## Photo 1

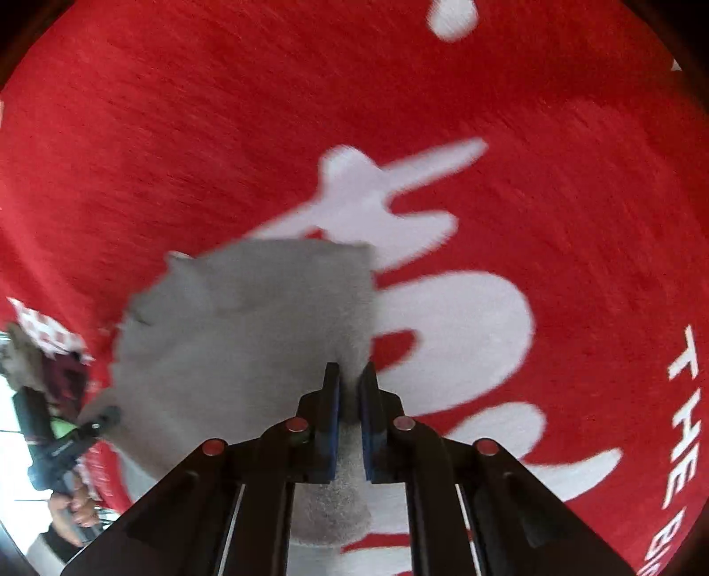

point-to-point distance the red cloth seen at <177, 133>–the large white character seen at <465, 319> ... 20.5 centimetres
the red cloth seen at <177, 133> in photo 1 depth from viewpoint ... 12.5 centimetres
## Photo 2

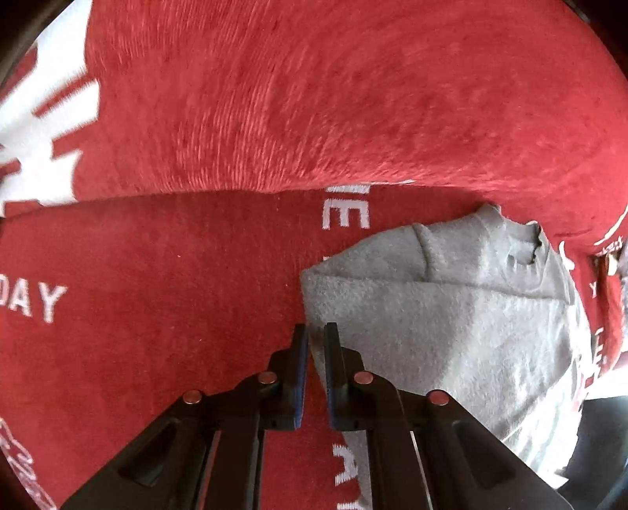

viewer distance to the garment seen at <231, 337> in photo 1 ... 17.8 centimetres
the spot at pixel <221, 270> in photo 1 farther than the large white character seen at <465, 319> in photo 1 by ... 7.3 centimetres
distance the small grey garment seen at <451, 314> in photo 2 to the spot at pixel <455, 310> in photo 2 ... 0.4 centimetres
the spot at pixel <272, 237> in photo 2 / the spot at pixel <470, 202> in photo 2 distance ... 18.4 centimetres
